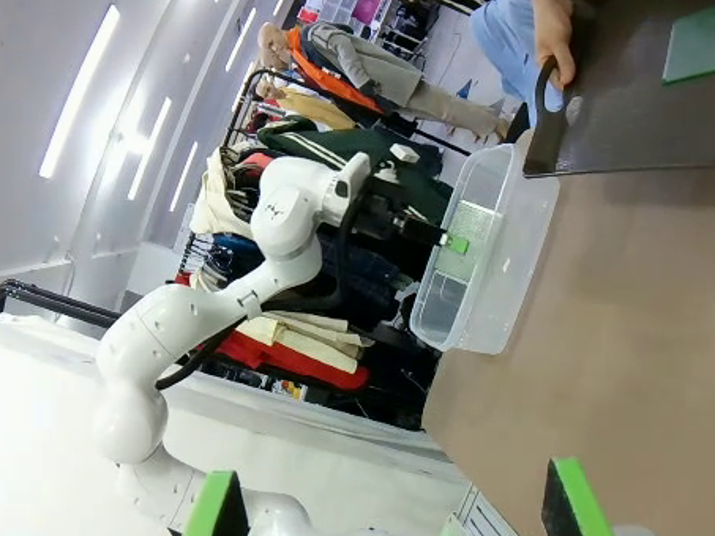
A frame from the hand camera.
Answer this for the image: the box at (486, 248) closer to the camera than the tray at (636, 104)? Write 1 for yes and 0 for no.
0
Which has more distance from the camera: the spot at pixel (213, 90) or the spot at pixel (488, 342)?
The spot at pixel (213, 90)
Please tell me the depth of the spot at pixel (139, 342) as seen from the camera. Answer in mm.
~798mm
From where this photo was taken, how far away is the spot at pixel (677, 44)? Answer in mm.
~484mm
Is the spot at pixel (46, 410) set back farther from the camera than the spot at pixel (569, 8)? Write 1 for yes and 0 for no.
1
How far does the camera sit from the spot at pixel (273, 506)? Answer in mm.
~883mm
